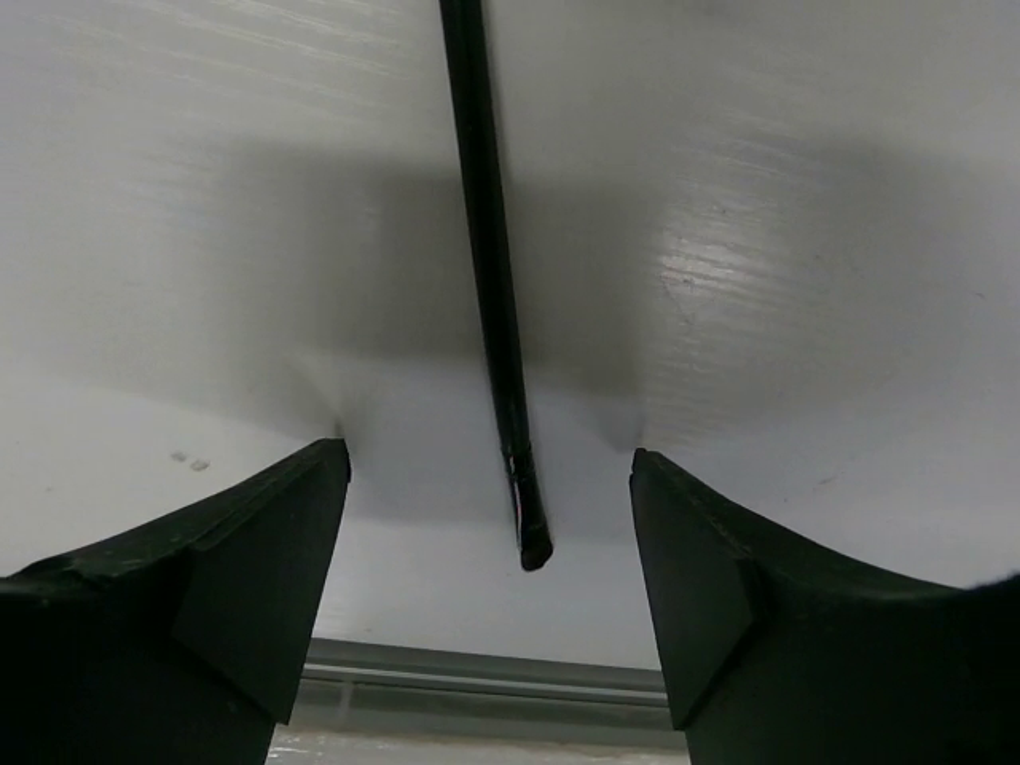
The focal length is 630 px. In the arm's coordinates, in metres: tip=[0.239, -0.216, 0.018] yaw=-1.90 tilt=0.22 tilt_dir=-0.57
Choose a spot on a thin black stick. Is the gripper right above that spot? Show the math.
Thin black stick: at (507, 351)
Where the gripper would land: (484, 444)
Offset right in the picture: about 0.005 m
Offset up in the picture: about 0.030 m
Picture right, in the arm's axes = (cos(yaw), sin(yaw)) = (cos(-1.90), sin(-1.90)) = (-0.323, -0.946)
Picture up, in the arm's axes = (-sin(yaw), cos(yaw)) = (0.946, -0.323)
Move = offset right * picture right + offset up * picture up = 0.005 * (-0.323, -0.946) + 0.030 * (0.946, -0.323) = (0.027, -0.014) m
Goal = tip + move = (0.239, -0.216) + (0.027, -0.014) = (0.266, -0.230) m
Length of the move = sqrt(0.027^2 + (-0.014)^2) = 0.030 m
Lined up (within 0.02 m)? 0.030 >= 0.02, so no
